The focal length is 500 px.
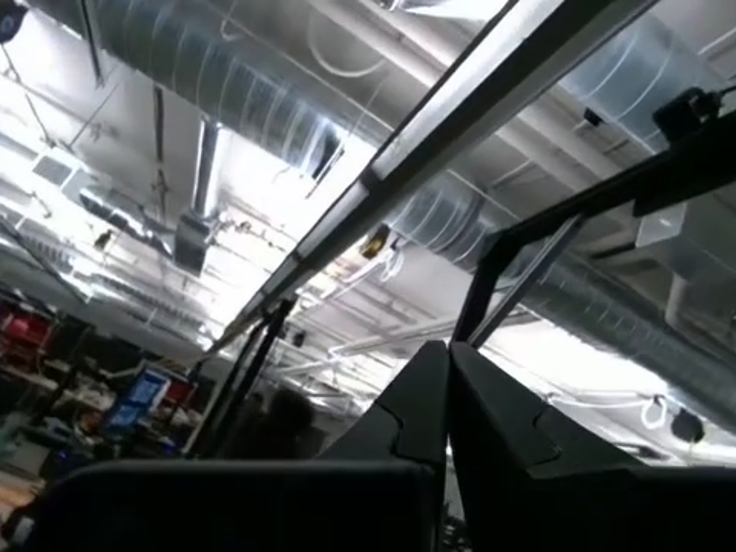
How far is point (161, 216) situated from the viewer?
4.895 metres

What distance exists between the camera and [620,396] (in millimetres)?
3877

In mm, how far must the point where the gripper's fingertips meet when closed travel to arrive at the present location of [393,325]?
4877

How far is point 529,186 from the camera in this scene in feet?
8.451

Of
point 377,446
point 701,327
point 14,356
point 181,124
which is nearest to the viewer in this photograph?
point 377,446

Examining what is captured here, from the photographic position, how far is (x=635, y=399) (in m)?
3.778

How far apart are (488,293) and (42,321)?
17.953ft

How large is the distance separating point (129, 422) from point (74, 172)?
2748 millimetres

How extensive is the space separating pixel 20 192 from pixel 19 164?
487 millimetres

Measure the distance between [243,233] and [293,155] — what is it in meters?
1.966

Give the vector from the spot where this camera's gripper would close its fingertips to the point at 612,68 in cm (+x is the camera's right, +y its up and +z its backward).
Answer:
(71.6, 64.5, -132.5)

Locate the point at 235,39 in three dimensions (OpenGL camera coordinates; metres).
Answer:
(-0.599, 1.079, -2.316)

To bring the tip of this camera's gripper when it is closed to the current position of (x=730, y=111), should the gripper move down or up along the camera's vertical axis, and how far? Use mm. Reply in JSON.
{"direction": "up", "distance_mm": 193}

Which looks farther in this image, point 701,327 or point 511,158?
point 701,327

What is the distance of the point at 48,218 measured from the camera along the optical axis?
5.020 meters

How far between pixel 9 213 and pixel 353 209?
4459 millimetres

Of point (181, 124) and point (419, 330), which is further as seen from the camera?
point (419, 330)

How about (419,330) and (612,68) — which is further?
(419,330)

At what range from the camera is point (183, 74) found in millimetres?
2389

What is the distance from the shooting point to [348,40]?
7.143ft

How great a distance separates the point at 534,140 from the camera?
7.071ft

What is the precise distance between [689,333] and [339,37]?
2.582 m

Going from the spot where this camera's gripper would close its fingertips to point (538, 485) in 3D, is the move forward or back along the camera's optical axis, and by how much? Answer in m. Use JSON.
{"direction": "back", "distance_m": 0.056}

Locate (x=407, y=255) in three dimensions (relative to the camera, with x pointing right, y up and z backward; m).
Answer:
(0.310, 0.160, -3.863)

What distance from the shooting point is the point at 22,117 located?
422.8cm

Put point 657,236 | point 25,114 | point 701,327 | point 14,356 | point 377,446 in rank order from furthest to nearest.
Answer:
point 14,356
point 25,114
point 701,327
point 657,236
point 377,446

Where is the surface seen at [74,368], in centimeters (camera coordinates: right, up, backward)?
(-286.4, -91.1, -507.8)
